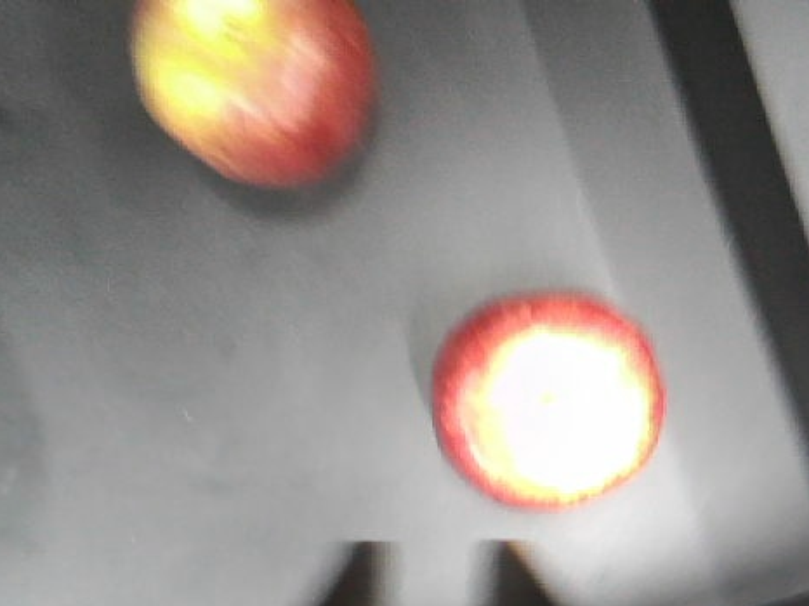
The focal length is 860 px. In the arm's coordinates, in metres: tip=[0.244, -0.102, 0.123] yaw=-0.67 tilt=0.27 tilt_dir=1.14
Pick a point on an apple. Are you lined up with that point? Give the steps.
Apple: at (261, 85)
Going straight down, the gripper lands at: (464, 430)
Offset right in the picture ≈ -0.067 m
Offset up in the picture ≈ 0.107 m
Picture right, in the arm's axes = (cos(yaw), sin(yaw)) = (cos(-0.67), sin(-0.67)) = (0.784, -0.621)
Picture up, in the arm's axes = (-sin(yaw), cos(yaw)) = (0.621, 0.784)
Move = offset right × picture right + offset up × picture up = -0.067 × (0.784, -0.621) + 0.107 × (0.621, 0.784) = (0.014, 0.125) m
New position = tip + move = (0.244, -0.102) + (0.014, 0.125) = (0.258, 0.023) m
Distance to move = √(0.014² + 0.125²) = 0.126 m
Lined up (within 0.02 m)? 0.126 ≥ 0.02, so no
